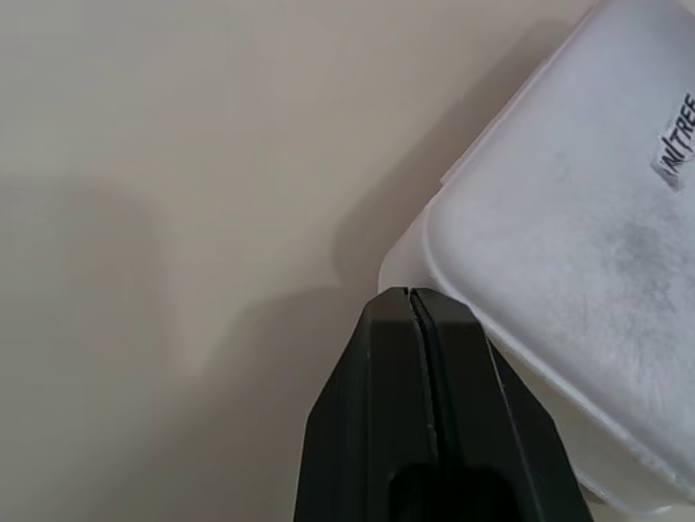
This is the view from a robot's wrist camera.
The point at (x=587, y=245) appears at a camera distance of 101 mm.
The real-world distance between the point at (x=587, y=245) and the point at (x=684, y=115) is approximately 65 mm.
The segment joining the point at (x=500, y=299) and the point at (x=675, y=162) has a length of 71 mm.
The Euclidean distance from the point at (x=413, y=419) to the point at (x=332, y=399) measures 12 mm.
The estimated depth of the point at (x=413, y=419) from the camera is 60 mm.
Checking the point at (x=500, y=299) against the point at (x=675, y=162), the one with less depth is the point at (x=500, y=299).
Along the camera's viewing axis, the point at (x=332, y=399) is 67 mm out.
